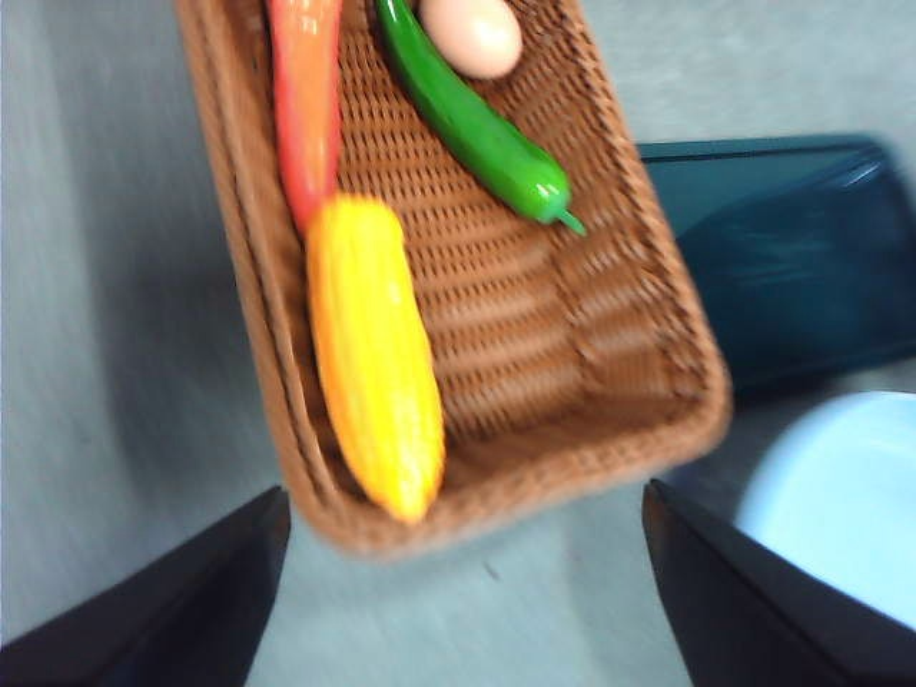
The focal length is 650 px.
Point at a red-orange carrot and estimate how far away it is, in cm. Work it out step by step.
Pixel: (305, 100)
Endpoints: (275, 117), (339, 117)
Size in the image = 339 - 275 = 64 px
Real size ≈ 2.9 cm
Depth = focal length · real size / size in the image = 650 · 2.9 / 64 = 29.5 cm
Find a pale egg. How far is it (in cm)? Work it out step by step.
Pixel: (470, 30)
Endpoints: (434, 40), (521, 40)
Size in the image = 521 - 434 = 87 px
Real size ≈ 4.8 cm
Depth = focal length · real size / size in the image = 650 · 4.8 / 87 = 35.9 cm
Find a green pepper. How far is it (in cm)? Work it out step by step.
Pixel: (474, 123)
Endpoints: (382, 29), (575, 233)
Size in the image = √((575 - 382)² + (233 - 29)²) = 281 px
Real size ≈ 14.6 cm
Depth = focal length · real size / size in the image = 650 · 14.6 / 281 = 33.8 cm
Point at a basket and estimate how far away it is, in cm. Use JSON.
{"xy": [651, 344], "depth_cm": 32.0}
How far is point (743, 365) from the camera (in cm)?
37.8
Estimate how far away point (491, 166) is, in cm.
33.3
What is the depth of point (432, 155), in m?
0.351
